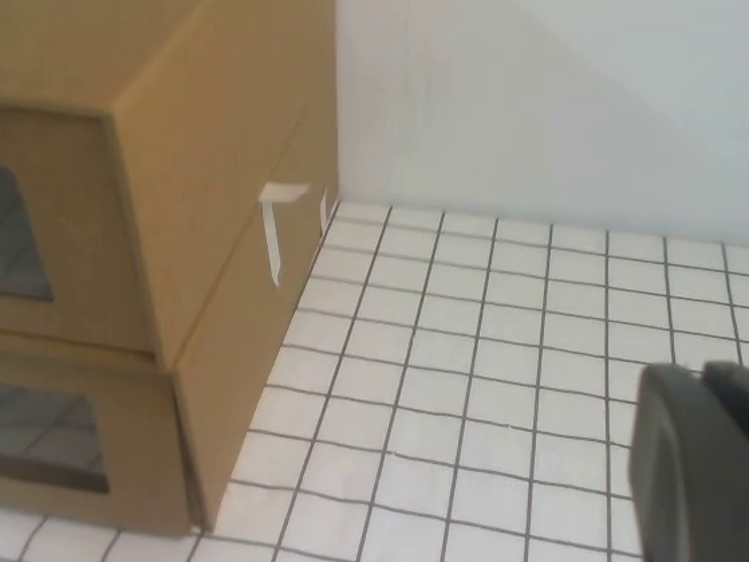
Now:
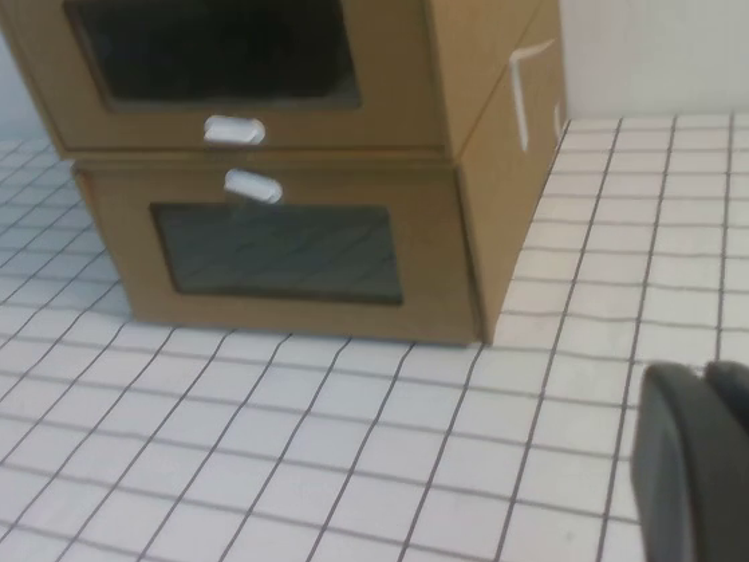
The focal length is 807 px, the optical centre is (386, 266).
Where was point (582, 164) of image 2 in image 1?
[343, 268]
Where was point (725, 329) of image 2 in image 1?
[452, 522]
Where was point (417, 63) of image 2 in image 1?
[120, 276]
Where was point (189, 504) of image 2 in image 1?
out of view
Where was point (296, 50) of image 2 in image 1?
out of view
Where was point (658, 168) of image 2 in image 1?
[418, 285]
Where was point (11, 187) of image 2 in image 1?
out of view
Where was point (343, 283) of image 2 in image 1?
[37, 458]
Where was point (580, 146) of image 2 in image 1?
[345, 242]
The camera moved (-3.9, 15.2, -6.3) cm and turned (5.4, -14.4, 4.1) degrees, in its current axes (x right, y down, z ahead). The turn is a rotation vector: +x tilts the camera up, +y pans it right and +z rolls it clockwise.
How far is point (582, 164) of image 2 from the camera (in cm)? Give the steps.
In image 1: (343, 268)
Lens distortion: small
Without the rotation = (343, 268) rotated by (-5.4, 14.4, -4.1) degrees = (551, 341)
Disparity in y = 341 - 164 = 177 px
Pixels from centre = 341 - 266 = 75 px
Depth = (focal length * move down - pixels from centre * move ahead) / disparity = (807 * 15.2 - 75 * (-6.3)) / 177 = (12266.4 - (-472.5)) / 177 = 12738.9 / 177 = 72.0 cm
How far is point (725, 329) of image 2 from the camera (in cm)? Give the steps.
In image 1: (452, 522)
Lens distortion: small
Without the rotation = (452, 522) rotated by (-5.4, 14.4, -4.1) degrees = (695, 613)
Disparity in y = 613 - 329 = 284 px
Pixels from centre = 613 - 266 = 347 px
Depth = (focal length * move down - pixels from centre * move ahead) / disparity = (807 * 15.2 - 347 * (-6.3)) / 284 = (12266.4 - (-2186.1)) / 284 = 14452.5 / 284 = 50.9 cm
